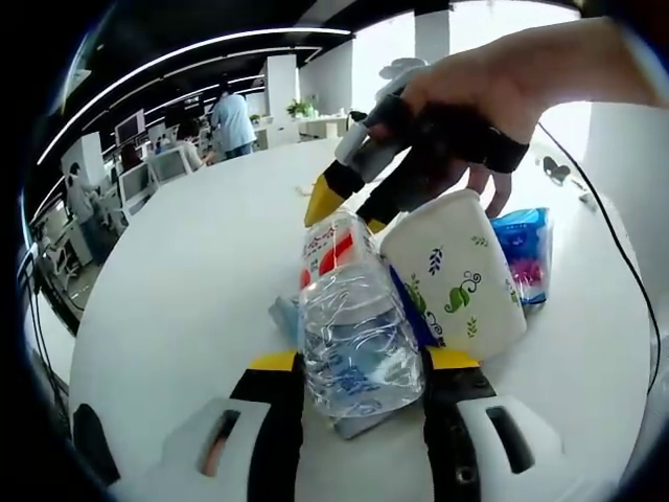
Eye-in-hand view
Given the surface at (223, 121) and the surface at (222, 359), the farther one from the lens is the surface at (223, 121).
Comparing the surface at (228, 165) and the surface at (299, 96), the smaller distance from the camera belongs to the surface at (228, 165).
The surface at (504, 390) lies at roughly ten centimetres from the camera.
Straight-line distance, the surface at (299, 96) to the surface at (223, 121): three hundred sixty-two centimetres.
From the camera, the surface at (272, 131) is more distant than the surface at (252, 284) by two hundred twenty-seven centimetres.
